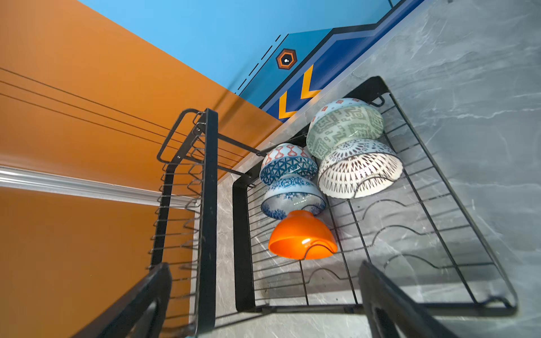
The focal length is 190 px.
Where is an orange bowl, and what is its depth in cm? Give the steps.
Position in the image: (303, 237)
Edge pixels: (274, 229), (336, 243)
Span in pixels = sqrt((336 - 274)^2 + (243 - 229)^2) = 64 px
True span ≈ 9.5 cm
Distance from the camera = focal length * true span / span in pixels = 190 * 9.5 / 64 = 28.2 cm
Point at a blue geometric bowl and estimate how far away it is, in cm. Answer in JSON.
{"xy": [288, 169], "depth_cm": 34.0}
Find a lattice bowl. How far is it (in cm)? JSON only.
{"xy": [360, 172], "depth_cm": 31.7}
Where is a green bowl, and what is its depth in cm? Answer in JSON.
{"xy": [345, 129], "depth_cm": 35.3}
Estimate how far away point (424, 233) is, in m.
0.251
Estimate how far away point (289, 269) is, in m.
0.403
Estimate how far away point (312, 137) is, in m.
0.326
